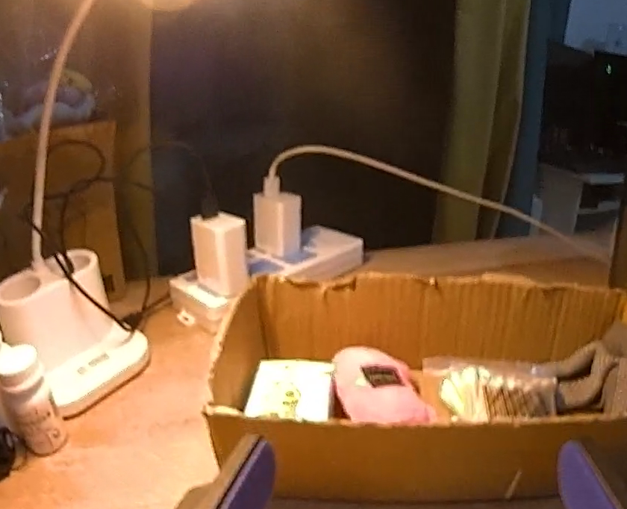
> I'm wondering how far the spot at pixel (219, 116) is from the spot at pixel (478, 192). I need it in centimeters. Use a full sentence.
The distance separating the spot at pixel (478, 192) and the spot at pixel (219, 116) is roughly 57.7 cm.
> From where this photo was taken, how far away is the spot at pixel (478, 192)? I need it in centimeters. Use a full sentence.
The scene depth at the spot at pixel (478, 192) is 96.1 cm.
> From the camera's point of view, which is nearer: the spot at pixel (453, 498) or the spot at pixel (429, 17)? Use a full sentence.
In the depth comparison of the spot at pixel (453, 498) and the spot at pixel (429, 17), the closer one is the spot at pixel (453, 498).
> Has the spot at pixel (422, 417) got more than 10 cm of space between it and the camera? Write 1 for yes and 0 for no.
1
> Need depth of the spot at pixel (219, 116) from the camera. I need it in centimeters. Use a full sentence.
The z-distance from the camera to the spot at pixel (219, 116) is 72.2 cm.
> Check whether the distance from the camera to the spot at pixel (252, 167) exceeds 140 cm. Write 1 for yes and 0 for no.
0
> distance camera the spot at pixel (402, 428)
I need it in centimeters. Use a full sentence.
The depth of the spot at pixel (402, 428) is 16.7 cm.
